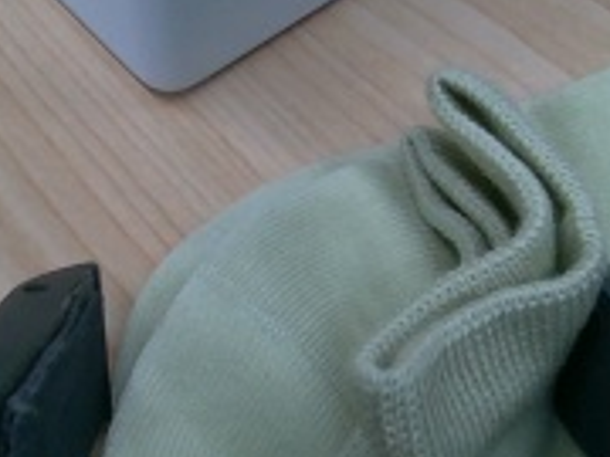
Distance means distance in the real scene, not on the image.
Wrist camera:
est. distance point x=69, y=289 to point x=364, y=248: 4 centimeters
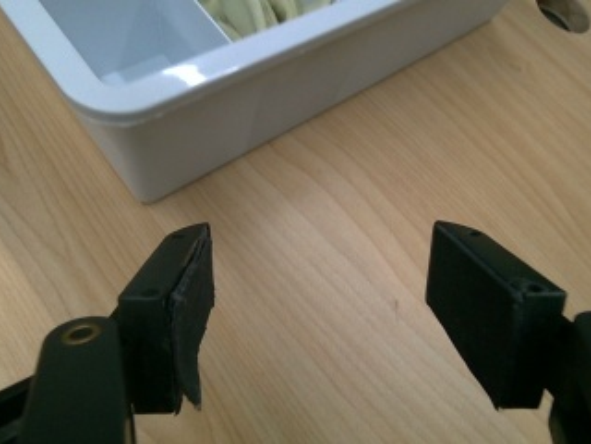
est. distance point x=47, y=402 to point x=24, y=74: 19 centimeters
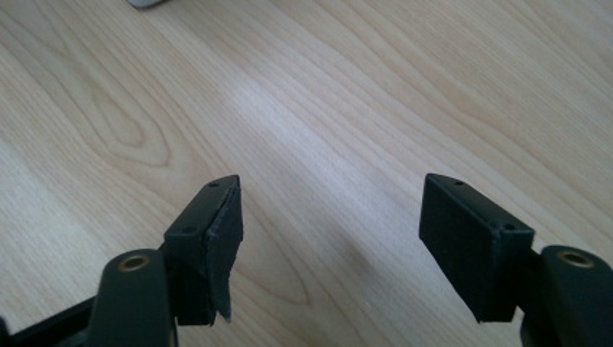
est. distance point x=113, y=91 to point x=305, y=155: 8 centimeters
